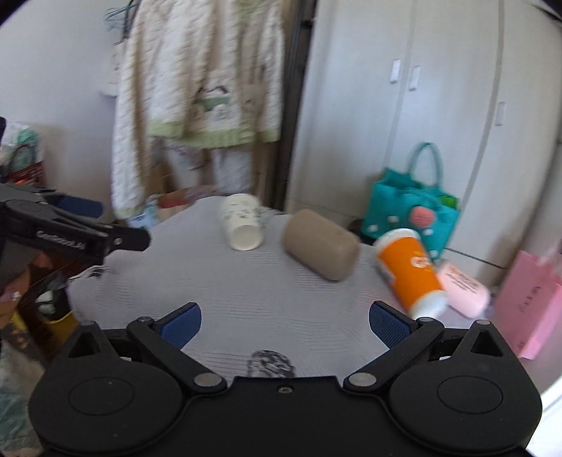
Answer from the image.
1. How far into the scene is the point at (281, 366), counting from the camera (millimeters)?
255 mm from the camera.
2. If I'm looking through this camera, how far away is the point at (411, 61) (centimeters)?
About 65.7 cm.
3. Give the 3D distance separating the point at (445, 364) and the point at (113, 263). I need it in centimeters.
Looks like 40.3 cm.
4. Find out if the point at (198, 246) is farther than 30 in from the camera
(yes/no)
No.
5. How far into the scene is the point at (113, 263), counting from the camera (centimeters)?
Approximately 32.9 cm.
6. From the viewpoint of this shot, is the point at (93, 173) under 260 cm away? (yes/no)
Yes.
